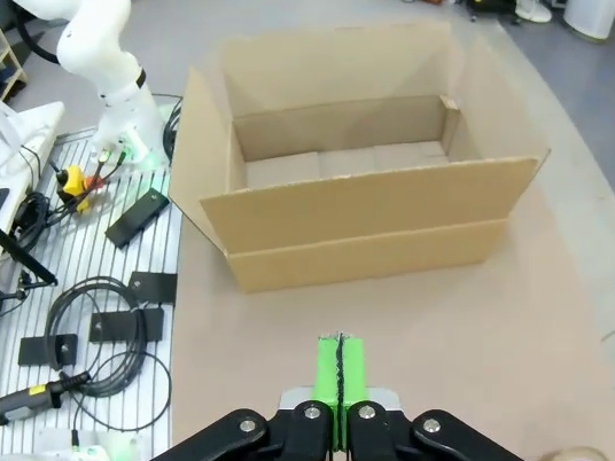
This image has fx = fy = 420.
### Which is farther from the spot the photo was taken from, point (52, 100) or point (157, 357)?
point (52, 100)

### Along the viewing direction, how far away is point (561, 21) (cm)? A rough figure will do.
261

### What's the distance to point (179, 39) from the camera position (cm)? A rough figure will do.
267

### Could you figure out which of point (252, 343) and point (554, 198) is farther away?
point (554, 198)

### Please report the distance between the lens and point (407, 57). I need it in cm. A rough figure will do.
58

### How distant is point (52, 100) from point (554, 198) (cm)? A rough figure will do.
319

